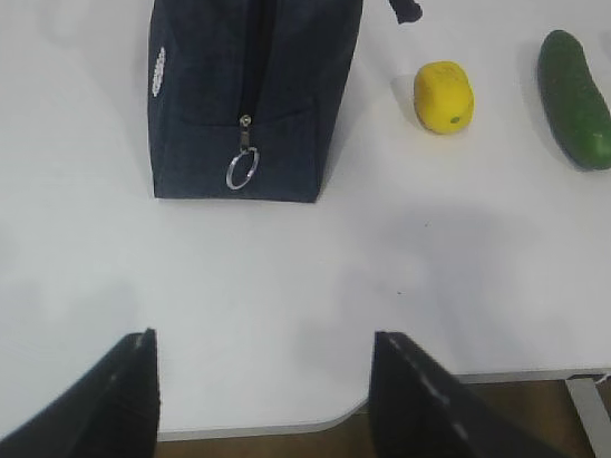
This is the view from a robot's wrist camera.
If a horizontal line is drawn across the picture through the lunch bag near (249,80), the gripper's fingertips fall below it.
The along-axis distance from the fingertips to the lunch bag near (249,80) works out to 23.2 cm.
